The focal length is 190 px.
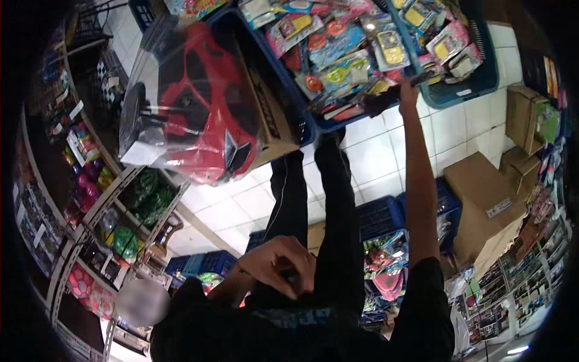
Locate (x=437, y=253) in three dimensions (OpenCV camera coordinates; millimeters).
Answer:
(240, 126, 227)

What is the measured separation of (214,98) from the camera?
0.370 m

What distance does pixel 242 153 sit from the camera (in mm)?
424

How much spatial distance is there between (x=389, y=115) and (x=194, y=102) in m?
1.006

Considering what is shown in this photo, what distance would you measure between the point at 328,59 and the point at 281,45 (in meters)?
0.153

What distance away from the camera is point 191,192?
159.5cm

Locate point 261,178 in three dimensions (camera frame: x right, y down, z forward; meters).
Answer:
(-0.247, -0.011, 1.300)

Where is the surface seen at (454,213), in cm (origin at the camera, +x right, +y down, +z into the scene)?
(123.4, 26.1, 103.1)

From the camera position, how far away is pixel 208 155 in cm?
38.4

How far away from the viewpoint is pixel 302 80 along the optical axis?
1.870ft

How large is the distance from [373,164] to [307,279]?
106.8cm

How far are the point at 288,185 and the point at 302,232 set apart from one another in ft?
0.592

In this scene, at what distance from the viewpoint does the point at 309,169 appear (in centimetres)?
127.6

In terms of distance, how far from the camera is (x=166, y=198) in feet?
3.478

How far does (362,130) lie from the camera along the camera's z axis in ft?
3.224

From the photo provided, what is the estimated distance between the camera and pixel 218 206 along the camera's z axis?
1549 millimetres
